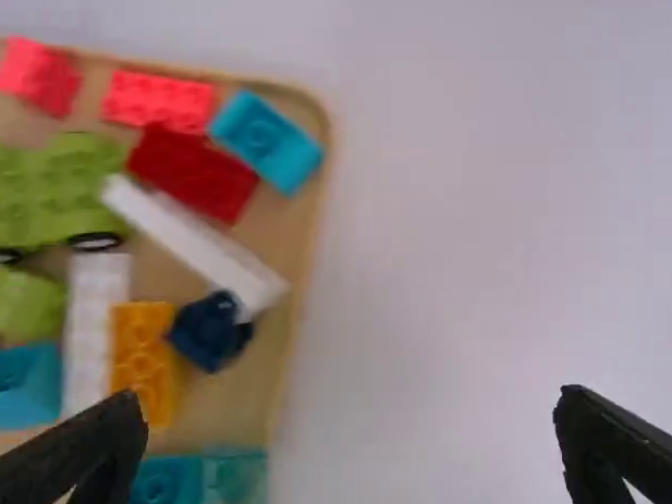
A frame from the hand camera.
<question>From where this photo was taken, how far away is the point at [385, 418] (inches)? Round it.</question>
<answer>Approximately 9 in.</answer>
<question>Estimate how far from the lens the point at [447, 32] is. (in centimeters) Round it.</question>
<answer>The camera is 26 cm from the point at [447, 32].</answer>
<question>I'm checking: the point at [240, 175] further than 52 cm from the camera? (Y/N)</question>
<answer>N</answer>
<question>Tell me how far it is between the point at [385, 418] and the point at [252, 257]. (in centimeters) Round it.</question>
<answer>~11 cm</answer>
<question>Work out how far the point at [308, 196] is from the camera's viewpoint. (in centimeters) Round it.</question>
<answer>Close to 25 cm.</answer>
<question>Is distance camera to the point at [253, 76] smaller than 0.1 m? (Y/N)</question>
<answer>N</answer>
